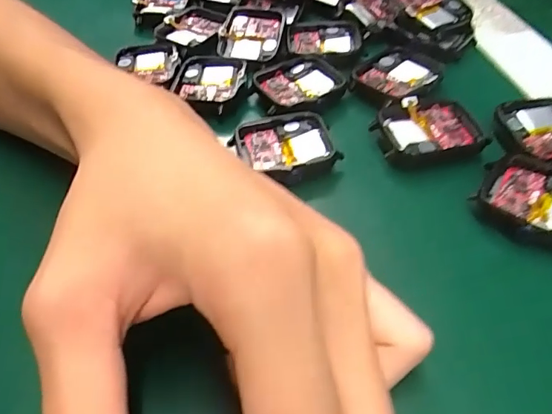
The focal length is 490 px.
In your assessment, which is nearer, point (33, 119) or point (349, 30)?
point (33, 119)

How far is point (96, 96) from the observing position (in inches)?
6.77

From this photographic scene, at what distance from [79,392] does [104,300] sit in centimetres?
2.2

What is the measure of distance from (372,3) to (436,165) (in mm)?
147

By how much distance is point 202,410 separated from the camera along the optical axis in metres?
0.157

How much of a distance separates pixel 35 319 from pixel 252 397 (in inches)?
2.32

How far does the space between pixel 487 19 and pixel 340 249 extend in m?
0.255

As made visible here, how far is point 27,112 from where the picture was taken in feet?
0.654

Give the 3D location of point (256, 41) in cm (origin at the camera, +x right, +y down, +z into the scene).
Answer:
(-1.2, -9.8, 28.9)

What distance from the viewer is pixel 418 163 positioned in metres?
0.221

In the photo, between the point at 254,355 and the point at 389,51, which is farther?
the point at 389,51

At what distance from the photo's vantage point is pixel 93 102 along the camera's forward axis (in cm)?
17.0

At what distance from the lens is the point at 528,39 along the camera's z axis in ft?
0.991

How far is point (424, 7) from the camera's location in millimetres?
292

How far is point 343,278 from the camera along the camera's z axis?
12.2 centimetres

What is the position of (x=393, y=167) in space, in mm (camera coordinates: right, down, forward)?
(53, -18, 224)

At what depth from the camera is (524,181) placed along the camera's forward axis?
0.684 ft

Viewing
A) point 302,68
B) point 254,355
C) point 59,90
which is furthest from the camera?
point 302,68

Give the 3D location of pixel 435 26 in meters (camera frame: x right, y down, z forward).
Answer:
(0.090, -0.103, 0.283)

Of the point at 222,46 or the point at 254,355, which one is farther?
the point at 222,46

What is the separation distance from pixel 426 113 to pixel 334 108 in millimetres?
44

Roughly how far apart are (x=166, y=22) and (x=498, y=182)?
0.216 metres

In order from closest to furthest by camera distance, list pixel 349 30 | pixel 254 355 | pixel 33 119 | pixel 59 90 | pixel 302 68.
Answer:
1. pixel 254 355
2. pixel 59 90
3. pixel 33 119
4. pixel 302 68
5. pixel 349 30
